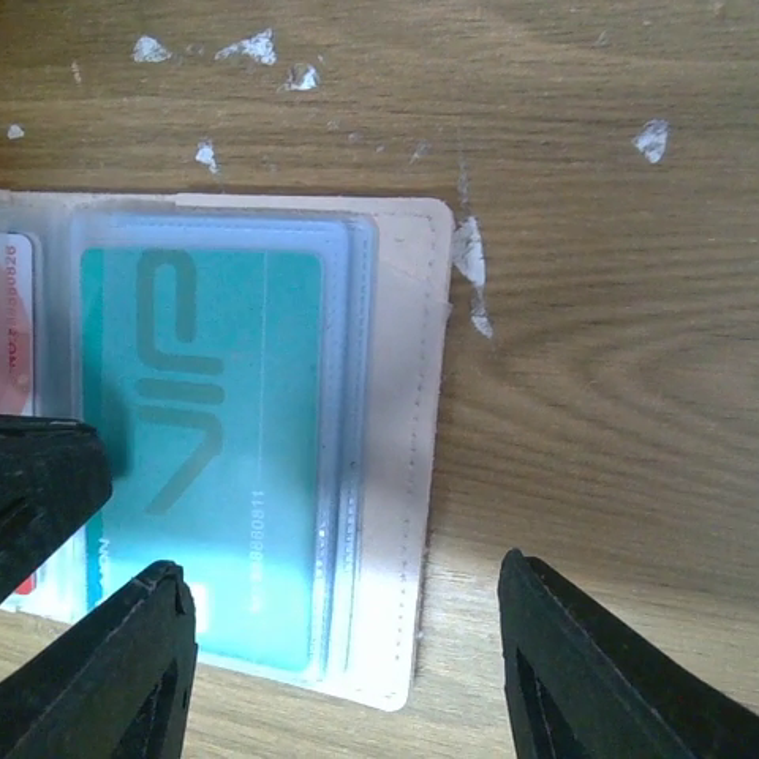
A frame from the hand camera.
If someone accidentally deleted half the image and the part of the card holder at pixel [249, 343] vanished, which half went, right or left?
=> left
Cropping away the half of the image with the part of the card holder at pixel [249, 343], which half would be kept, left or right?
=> right
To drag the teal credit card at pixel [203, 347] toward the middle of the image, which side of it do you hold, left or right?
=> right
